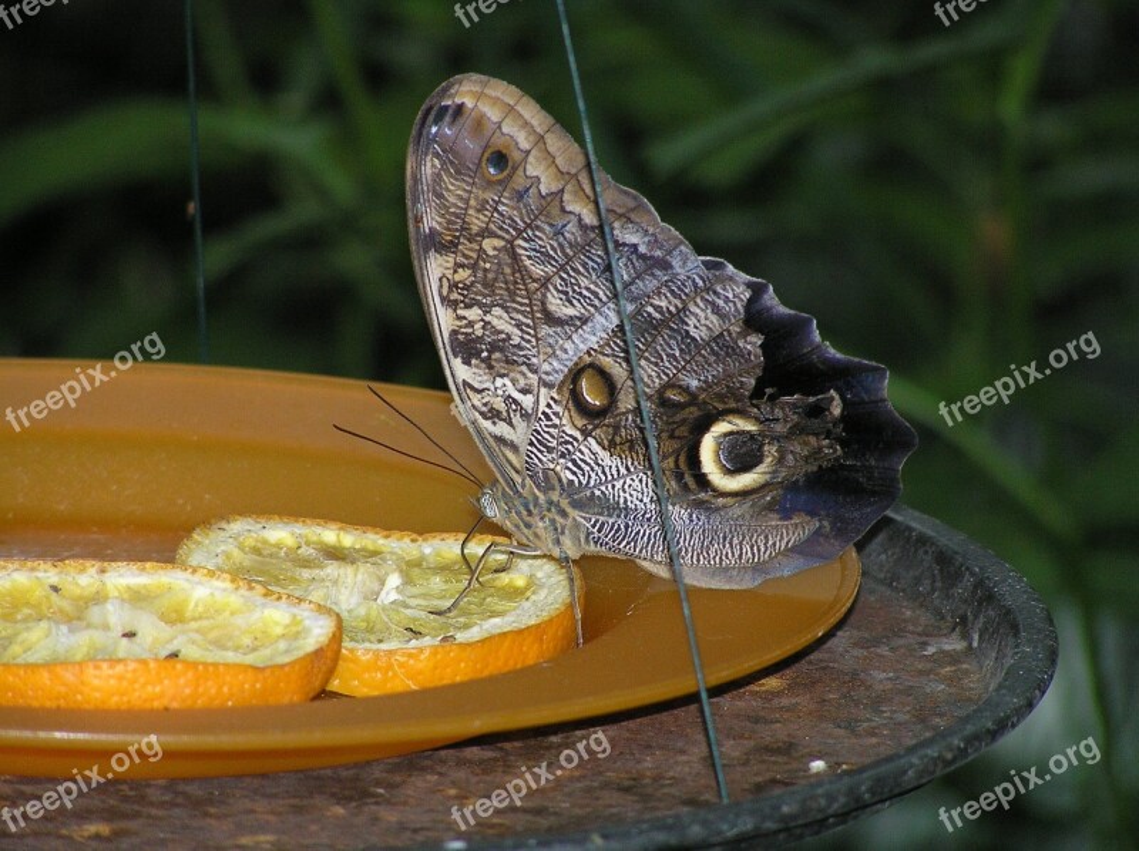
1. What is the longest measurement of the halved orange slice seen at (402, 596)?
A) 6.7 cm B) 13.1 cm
A) 6.7 cm
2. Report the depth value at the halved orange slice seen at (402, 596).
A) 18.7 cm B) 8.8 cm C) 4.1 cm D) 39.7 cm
D) 39.7 cm
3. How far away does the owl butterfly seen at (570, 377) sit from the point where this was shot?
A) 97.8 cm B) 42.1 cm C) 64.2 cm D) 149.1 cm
B) 42.1 cm
